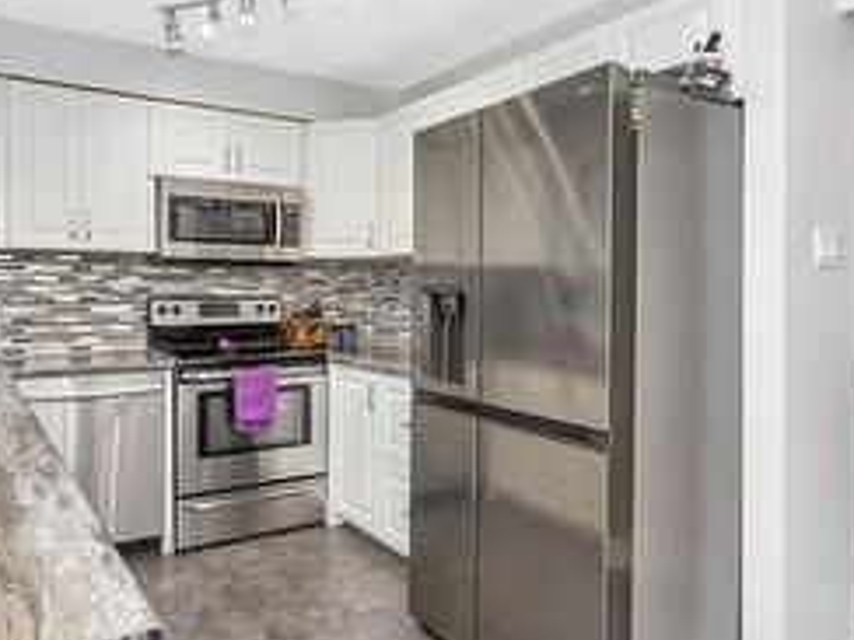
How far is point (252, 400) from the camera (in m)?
3.490
